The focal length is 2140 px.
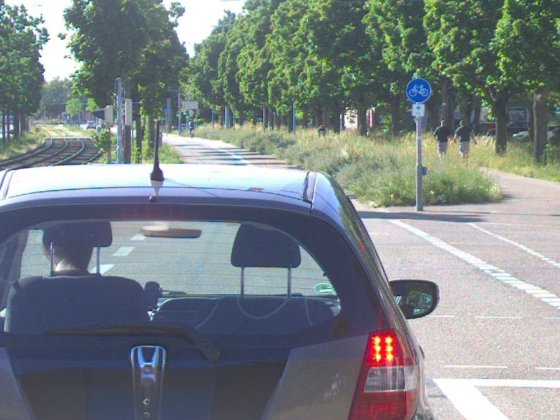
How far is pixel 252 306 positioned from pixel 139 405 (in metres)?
1.08

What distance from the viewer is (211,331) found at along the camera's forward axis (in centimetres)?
817

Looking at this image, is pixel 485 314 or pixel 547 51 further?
pixel 547 51

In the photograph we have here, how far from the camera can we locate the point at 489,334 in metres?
19.8

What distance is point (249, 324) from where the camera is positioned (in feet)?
23.6

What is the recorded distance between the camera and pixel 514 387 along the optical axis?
15091 mm

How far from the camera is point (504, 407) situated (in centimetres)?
1385

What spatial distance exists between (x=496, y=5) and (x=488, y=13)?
1444 mm

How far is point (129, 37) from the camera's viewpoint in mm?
56366

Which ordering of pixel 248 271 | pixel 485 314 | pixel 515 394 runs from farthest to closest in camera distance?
pixel 485 314 > pixel 515 394 > pixel 248 271

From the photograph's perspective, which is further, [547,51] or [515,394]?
[547,51]

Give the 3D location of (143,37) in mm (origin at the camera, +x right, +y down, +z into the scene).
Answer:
(-3615, -4523, 56502)

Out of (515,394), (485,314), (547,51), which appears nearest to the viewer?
(515,394)

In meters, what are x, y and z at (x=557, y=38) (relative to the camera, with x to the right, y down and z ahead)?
(8.53, -5.25, 65.67)

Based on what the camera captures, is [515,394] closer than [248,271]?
No

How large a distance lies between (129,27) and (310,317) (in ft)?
163

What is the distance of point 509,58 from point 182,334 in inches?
2739

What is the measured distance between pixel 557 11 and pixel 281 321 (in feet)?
195

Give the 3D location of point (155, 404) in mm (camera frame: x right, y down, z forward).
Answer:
(-336, 522, 5763)

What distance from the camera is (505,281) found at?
27.6 meters

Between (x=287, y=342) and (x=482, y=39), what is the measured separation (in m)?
70.6

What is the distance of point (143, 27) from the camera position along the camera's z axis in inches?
2216

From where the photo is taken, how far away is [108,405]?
5.75 metres
